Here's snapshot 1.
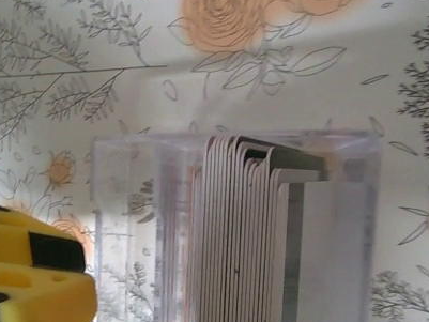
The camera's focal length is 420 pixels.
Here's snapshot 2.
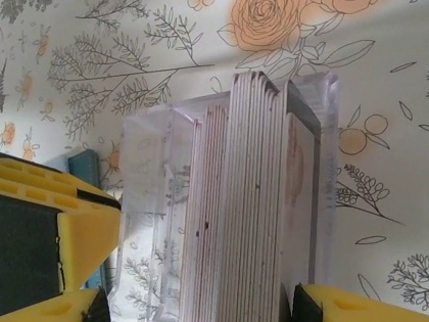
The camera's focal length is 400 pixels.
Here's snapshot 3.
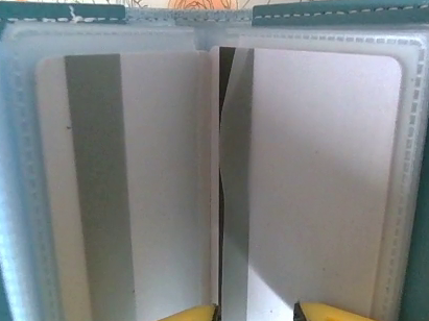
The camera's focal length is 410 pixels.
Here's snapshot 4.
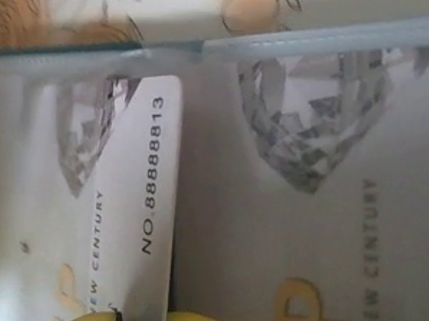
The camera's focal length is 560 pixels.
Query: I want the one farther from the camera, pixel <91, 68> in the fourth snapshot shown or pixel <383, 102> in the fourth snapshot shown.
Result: Pixel <91, 68> in the fourth snapshot shown is further away.
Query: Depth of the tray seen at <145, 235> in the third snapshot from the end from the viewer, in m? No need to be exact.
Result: Close to 0.22 meters.
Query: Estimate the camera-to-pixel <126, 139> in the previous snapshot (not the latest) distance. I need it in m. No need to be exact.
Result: It's 0.08 meters away.
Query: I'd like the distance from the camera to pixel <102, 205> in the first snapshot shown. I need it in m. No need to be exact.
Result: Roughly 0.21 meters from the viewpoint.
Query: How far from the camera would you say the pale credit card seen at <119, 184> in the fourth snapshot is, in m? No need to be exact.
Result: 0.10 meters.
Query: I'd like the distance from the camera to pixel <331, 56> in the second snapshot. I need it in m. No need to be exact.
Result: The depth is 0.17 meters.
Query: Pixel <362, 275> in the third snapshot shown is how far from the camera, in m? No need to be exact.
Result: About 0.07 meters.
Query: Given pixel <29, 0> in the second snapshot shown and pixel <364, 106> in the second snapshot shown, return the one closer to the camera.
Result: Looks like pixel <364, 106> in the second snapshot shown.
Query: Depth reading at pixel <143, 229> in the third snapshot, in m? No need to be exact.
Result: I'd say 0.08 meters.
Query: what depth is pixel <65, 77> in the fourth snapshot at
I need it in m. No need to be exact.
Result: Pixel <65, 77> in the fourth snapshot sits about 0.12 meters away.
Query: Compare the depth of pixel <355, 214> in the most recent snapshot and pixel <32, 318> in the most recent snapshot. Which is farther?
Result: Farther: pixel <32, 318> in the most recent snapshot
